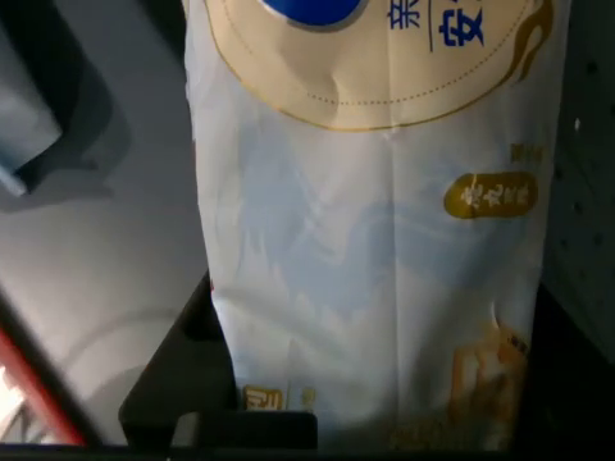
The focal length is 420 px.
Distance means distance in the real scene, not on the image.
- point [80, 178] → point [46, 56] length: 2.6 inches
- depth of point [80, 324]: 8.3 inches
- point [572, 181] distance from viewpoint: 9.7 inches
- viewer distance to point [136, 65]: 9.2 inches
- viewer distance to point [46, 56]: 8.8 inches
